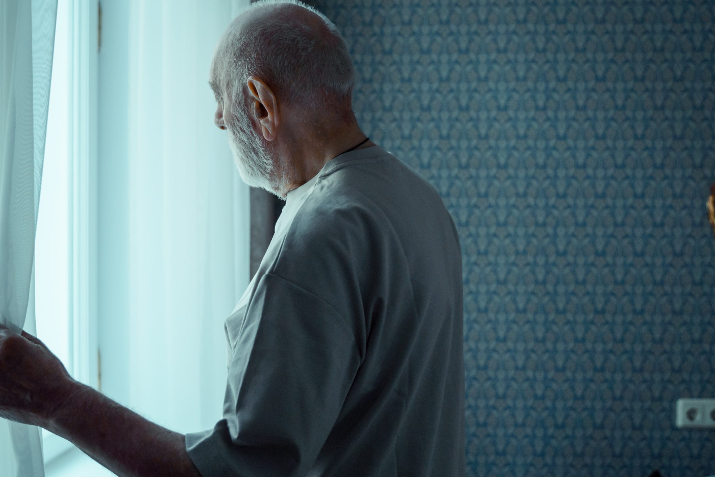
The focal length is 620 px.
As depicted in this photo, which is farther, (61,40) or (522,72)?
(522,72)

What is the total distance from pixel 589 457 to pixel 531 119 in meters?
1.23

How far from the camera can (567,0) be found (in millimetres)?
2158

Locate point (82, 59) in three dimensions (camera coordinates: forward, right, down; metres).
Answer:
(1.49, -0.66, -0.43)

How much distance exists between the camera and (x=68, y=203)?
4.82 ft

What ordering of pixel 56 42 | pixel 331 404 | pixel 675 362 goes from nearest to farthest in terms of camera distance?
pixel 331 404
pixel 56 42
pixel 675 362

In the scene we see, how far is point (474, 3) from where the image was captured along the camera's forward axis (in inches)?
86.3

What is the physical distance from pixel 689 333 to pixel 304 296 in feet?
6.32

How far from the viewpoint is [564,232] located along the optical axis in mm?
2199

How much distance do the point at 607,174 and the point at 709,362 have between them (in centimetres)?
76

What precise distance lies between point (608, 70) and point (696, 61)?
12.1 inches

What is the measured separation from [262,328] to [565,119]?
1779mm

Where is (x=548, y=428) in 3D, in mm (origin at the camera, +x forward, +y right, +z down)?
(2232, 690, 687)

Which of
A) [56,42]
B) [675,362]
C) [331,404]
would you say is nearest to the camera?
[331,404]

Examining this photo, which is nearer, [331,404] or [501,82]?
[331,404]

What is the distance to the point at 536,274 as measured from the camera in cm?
221

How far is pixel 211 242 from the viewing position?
1.63 meters

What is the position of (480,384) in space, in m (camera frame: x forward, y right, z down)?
(2.25, 0.45, 0.53)

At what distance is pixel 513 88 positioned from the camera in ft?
7.20

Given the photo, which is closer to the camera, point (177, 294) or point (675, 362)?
point (177, 294)

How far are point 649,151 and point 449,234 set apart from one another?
149 centimetres

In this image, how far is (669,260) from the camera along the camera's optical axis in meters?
2.17

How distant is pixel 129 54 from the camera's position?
1501 mm
